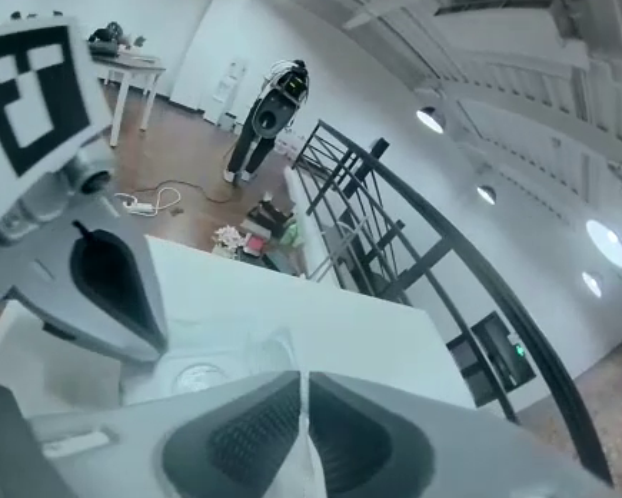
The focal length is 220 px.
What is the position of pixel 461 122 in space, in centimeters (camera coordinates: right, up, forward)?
(348.6, 298.0, 411.9)

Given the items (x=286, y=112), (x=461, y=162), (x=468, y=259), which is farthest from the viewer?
(x=461, y=162)

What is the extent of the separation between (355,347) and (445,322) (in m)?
6.421

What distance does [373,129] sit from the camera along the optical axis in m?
4.258

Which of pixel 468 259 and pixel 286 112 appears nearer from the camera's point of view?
pixel 468 259

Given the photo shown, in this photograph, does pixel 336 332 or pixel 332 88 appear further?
pixel 332 88

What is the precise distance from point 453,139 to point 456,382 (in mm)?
5990

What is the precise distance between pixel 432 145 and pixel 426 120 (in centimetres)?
193.6

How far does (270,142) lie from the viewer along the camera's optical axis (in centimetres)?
229.0

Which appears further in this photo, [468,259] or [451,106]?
[451,106]

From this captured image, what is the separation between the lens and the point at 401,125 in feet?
13.933

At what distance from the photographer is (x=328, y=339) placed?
331 mm

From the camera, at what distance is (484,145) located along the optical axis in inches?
159.18

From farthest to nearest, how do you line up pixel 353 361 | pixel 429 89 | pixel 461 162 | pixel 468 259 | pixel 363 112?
pixel 461 162
pixel 363 112
pixel 429 89
pixel 468 259
pixel 353 361

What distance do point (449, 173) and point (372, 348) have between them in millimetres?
6396

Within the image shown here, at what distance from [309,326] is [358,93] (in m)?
4.784

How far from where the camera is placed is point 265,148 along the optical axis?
7.623ft

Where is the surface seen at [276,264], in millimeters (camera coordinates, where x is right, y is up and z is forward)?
(-310, -135, 1933)

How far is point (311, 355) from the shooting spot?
11.55 inches

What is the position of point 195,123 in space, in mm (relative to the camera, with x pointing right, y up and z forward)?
(-2041, 2264, 3310)

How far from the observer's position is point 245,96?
11.495ft

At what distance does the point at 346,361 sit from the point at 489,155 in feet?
19.227

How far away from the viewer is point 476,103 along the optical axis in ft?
8.200
